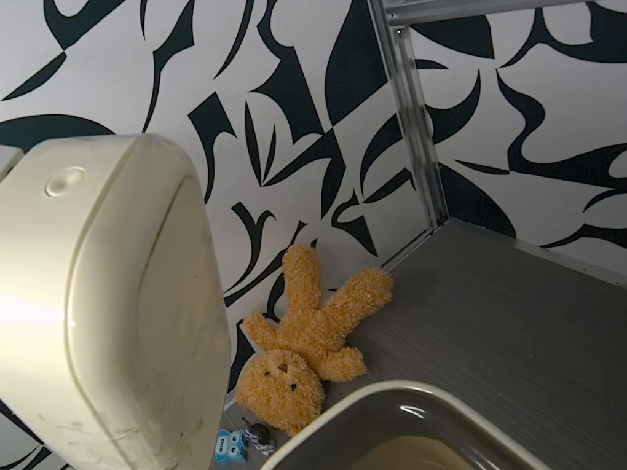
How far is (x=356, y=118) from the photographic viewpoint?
817mm

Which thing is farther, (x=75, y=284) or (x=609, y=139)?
(x=609, y=139)

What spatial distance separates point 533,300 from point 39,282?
77.0 cm

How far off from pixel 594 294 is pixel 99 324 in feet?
2.54

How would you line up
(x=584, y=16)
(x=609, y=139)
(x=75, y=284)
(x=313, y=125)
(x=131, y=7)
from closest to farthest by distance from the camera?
(x=75, y=284)
(x=131, y=7)
(x=584, y=16)
(x=609, y=139)
(x=313, y=125)

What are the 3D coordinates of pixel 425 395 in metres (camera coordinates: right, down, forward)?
(0.050, 0.072, 0.218)

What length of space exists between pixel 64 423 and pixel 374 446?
145 mm

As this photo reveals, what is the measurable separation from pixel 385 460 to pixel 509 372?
545 mm

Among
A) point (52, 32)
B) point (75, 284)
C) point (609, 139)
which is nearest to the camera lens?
point (75, 284)

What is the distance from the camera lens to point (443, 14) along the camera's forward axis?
26.82 inches

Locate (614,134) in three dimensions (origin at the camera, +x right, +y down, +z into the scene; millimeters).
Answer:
(353, -112, 660)

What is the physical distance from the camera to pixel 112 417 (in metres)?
0.14

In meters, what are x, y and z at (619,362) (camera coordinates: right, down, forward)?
(0.373, 0.158, 0.666)

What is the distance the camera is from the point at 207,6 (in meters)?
0.59

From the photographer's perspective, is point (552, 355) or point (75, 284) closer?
point (75, 284)

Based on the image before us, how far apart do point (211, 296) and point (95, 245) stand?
94 millimetres

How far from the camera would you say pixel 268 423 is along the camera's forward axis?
0.73m

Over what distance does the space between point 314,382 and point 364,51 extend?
20.79 inches

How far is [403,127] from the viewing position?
2.888ft

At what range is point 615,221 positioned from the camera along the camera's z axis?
733mm

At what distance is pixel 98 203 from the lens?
135 mm

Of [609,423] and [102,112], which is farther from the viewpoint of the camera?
[609,423]

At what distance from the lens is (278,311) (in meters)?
0.86
